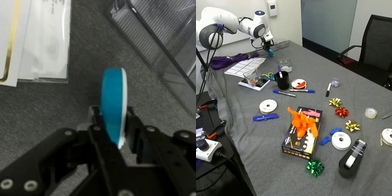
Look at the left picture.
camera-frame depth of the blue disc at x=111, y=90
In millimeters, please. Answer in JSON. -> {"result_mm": 164}
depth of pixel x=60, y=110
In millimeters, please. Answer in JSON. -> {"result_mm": 221}
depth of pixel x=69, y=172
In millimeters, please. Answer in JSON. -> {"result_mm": 119}
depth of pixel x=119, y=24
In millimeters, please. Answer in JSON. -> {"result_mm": 232}
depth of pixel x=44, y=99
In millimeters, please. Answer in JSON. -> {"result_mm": 210}
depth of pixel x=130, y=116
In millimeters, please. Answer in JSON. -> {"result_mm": 154}
